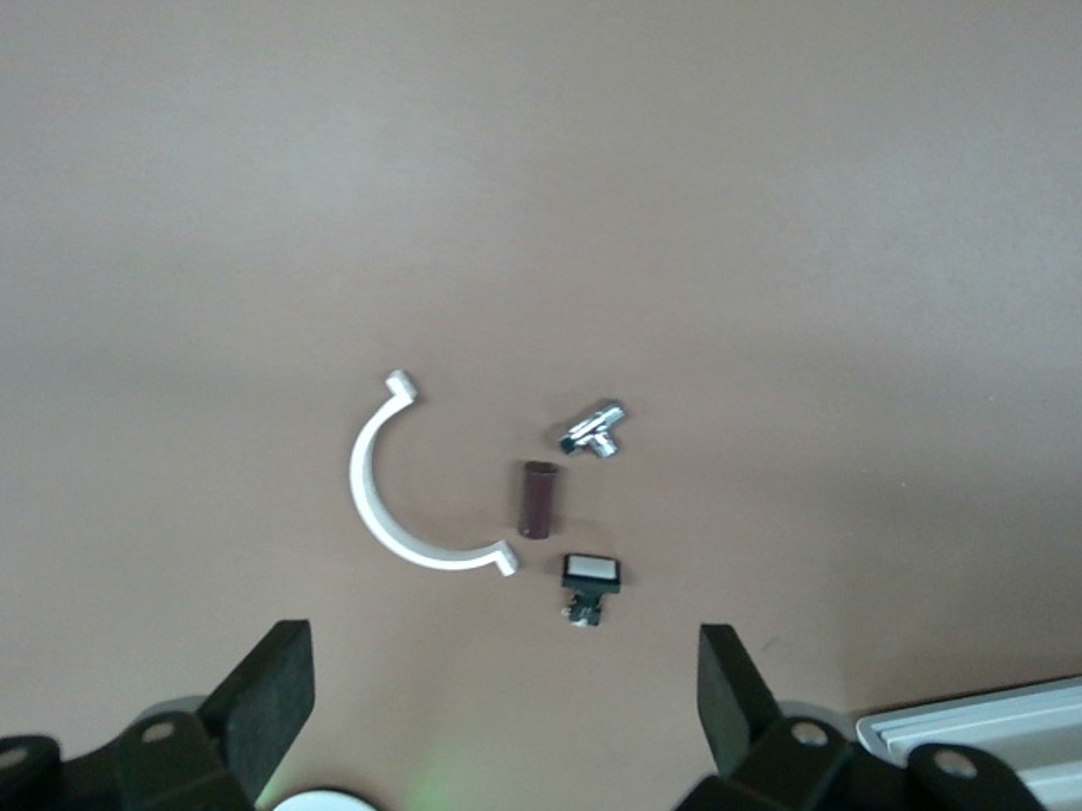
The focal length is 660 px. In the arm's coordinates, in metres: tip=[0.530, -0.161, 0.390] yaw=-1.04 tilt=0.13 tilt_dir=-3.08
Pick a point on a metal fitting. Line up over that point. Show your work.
Metal fitting: pixel (592, 431)
Spot straight below the gripper: (562, 389)
Gap right in the image ≈ 0.025 m
Gap up in the image ≈ -0.032 m
Image right, in the arm's axes = (cos(yaw), sin(yaw)) = (cos(-1.04), sin(-1.04)) = (0.506, -0.862)
Image up, in the arm's axes = (-sin(yaw), cos(yaw)) = (0.862, 0.506)
Move = gap right × image right + gap up × image up = 0.025 × (0.506, -0.862) + (-0.032) × (0.862, 0.506) = (-0.015, -0.038) m
Target = tip + move = (0.530, -0.161) + (-0.015, -0.038) = (0.515, -0.199) m
Distance to move = √((-0.015)² + (-0.038)²) = 0.041 m
Lined up already (within 0.02 m)? 0.041 ≥ 0.02, so no
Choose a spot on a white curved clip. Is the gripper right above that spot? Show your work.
White curved clip: pixel (430, 556)
Spot straight below the gripper: (562, 389)
Gap right in the image ≈ -0.118 m
Gap up in the image ≈ -0.145 m
Image right, in the arm's axes = (cos(yaw), sin(yaw)) = (cos(-1.04), sin(-1.04)) = (0.506, -0.862)
Image up, in the arm's axes = (-sin(yaw), cos(yaw)) = (0.862, 0.506)
Move = gap right × image right + gap up × image up = -0.118 × (0.506, -0.862) + (-0.145) × (0.862, 0.506) = (-0.185, 0.028) m
Target = tip + move = (0.530, -0.161) + (-0.185, 0.028) = (0.345, -0.133) m
Distance to move = √((-0.185)² + 0.028²) = 0.187 m
Lined up (within 0.02 m)? 0.187 ≥ 0.02, so no
